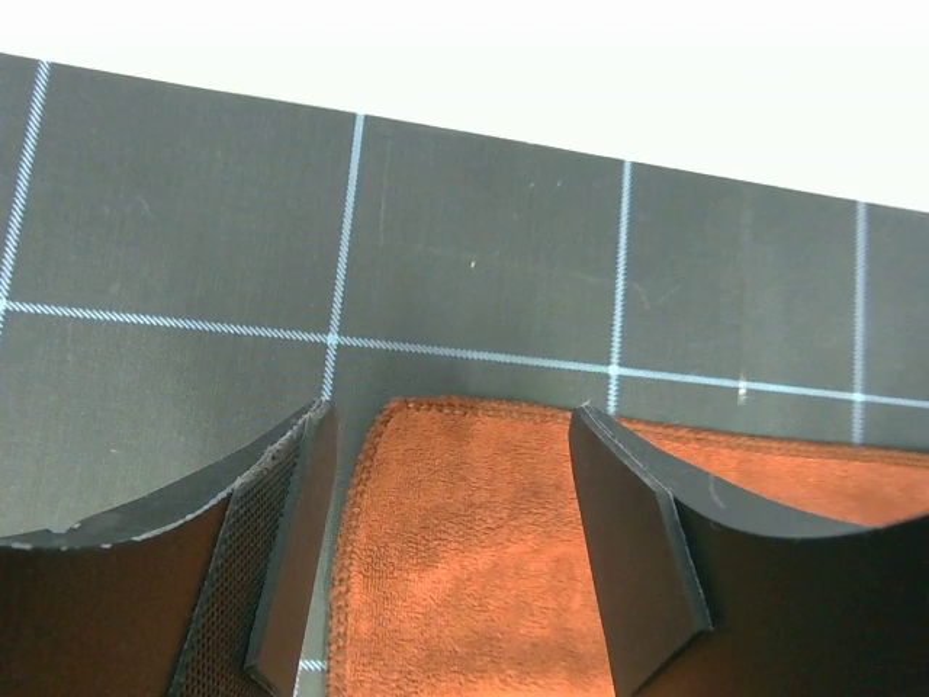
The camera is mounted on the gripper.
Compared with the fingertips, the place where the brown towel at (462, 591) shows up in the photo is lower.
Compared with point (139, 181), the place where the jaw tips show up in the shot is lower.
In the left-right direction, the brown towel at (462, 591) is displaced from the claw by 0.2 centimetres to the right.
